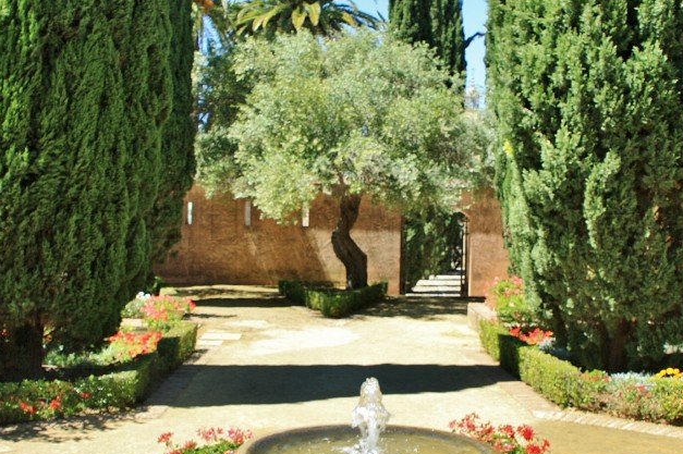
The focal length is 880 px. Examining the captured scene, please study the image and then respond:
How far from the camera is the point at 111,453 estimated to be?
785 cm

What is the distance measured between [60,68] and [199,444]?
4.25 metres

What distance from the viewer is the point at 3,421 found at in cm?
873

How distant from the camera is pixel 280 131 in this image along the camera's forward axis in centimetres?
1935

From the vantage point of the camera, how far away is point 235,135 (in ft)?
66.1

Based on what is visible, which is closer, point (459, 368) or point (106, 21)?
point (106, 21)

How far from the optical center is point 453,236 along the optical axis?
32.0 metres

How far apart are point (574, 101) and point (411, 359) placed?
17.2ft

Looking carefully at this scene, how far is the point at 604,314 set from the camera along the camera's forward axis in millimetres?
9867

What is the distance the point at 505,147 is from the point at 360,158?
26.6 feet

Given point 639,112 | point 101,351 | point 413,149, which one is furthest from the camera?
point 413,149

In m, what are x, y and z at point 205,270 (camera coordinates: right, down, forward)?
(-3.97, 1.28, 25.78)

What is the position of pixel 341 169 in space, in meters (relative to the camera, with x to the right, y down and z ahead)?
(0.01, -1.24, 18.93)

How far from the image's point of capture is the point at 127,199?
32.7ft

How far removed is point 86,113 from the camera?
9485 millimetres

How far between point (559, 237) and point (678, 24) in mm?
2666

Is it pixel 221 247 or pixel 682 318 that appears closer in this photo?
pixel 682 318

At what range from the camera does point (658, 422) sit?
29.3ft

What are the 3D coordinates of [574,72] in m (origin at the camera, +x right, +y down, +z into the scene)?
(2.56, -1.69, 9.54)

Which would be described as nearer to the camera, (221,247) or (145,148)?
(145,148)

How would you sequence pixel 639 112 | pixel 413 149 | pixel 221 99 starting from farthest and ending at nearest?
pixel 221 99
pixel 413 149
pixel 639 112

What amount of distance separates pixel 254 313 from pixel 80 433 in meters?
11.0

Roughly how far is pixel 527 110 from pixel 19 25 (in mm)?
5597
